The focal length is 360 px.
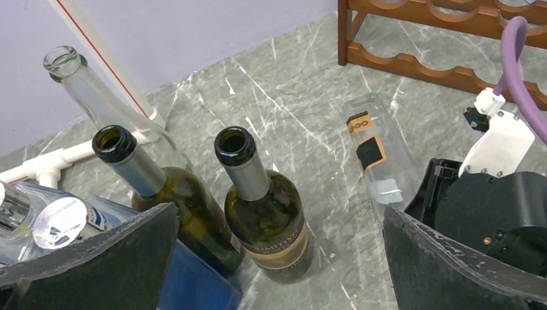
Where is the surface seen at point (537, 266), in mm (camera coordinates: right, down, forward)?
(165, 70, 209)

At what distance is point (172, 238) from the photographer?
0.483 ft

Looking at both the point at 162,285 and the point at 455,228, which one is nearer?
the point at 162,285

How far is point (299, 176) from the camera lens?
22.05 inches

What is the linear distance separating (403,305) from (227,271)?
38.9 centimetres

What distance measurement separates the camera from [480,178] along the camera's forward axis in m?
0.222

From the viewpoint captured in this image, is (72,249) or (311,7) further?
(311,7)

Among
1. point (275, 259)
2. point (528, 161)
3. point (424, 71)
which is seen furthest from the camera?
point (424, 71)

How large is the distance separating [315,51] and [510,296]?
68.1 cm

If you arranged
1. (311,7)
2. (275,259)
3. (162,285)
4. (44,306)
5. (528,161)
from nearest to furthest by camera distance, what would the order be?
(44,306), (162,285), (275,259), (528,161), (311,7)

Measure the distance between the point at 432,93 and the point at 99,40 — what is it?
518 mm

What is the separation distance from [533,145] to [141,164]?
558 mm

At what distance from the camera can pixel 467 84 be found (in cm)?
58.2

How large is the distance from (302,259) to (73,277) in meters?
0.360

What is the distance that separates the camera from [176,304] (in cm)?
31.2

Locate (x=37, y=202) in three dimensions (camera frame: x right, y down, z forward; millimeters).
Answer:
(-166, 34, 257)

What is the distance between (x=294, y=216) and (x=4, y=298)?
282 millimetres

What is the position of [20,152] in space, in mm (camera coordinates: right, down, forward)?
(-469, -4, 684)

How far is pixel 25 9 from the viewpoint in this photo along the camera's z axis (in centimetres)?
54.0

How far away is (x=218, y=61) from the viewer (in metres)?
0.728

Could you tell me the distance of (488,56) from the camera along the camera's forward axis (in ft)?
2.064

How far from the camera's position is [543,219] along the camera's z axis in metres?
0.184
